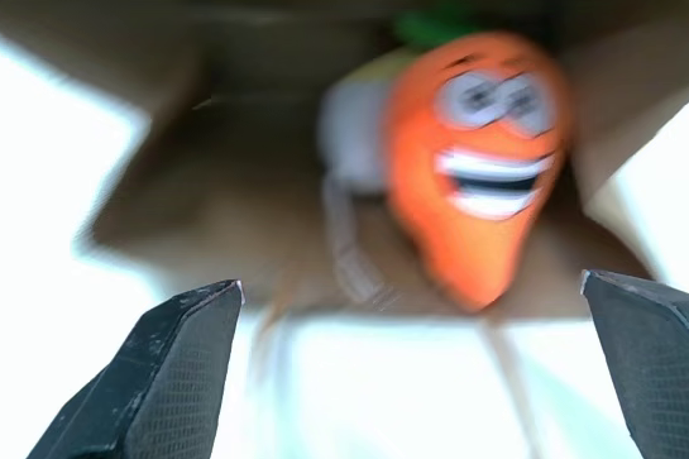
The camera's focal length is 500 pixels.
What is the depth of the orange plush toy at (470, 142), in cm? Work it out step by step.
True size: about 8.8 cm
Opposite edges: (422, 253), (517, 37)
Size in the image = sqrt((517 - 422)^2 + (253 - 37)^2) = 236 px
Distance = focal length * true size / size in the image = 500 * 8.8 / 236 = 18.6 cm
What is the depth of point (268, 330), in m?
0.185
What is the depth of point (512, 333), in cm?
18.1
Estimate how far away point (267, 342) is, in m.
0.183
